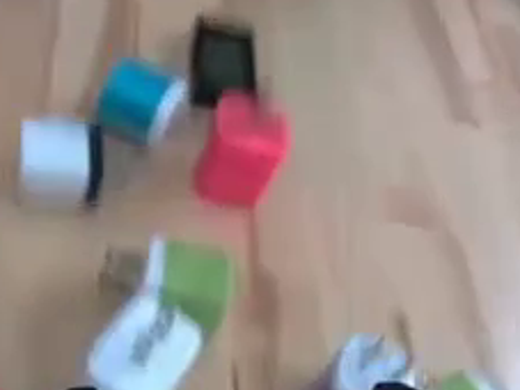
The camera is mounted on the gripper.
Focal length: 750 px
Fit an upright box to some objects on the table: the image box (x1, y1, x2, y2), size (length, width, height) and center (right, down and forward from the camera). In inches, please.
- white and black block: [18, 117, 105, 209]; [1.3, 1.1, 1.2]; [-3.4, -0.5, 12.5] in

